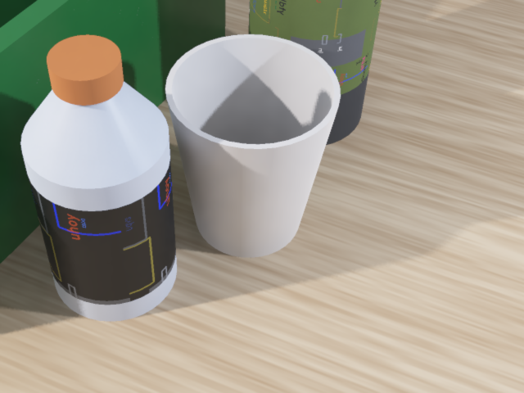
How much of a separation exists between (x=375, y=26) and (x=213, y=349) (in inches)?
8.09

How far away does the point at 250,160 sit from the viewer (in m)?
0.380

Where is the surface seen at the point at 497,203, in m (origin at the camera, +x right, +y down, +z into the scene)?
(0.140, 0.004, 0.488)

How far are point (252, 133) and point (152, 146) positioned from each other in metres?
0.118

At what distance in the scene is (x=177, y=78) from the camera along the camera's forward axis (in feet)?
1.343

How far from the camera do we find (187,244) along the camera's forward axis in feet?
1.500

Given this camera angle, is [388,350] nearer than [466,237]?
Yes

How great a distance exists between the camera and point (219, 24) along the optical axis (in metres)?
0.566

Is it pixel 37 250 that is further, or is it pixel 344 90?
pixel 344 90

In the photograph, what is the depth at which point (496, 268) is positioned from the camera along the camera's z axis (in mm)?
454

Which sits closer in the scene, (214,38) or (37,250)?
(37,250)

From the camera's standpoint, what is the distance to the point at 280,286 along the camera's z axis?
1.445 ft

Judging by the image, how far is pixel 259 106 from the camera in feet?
1.493

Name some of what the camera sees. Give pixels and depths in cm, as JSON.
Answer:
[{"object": "cup", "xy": [250, 109], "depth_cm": 45.6}]

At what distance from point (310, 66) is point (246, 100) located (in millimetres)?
47

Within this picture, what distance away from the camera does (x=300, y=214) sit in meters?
0.446

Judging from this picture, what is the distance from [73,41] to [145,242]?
10.0 cm

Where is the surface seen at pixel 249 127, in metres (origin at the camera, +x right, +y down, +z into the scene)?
(-0.007, -0.039, 0.464)
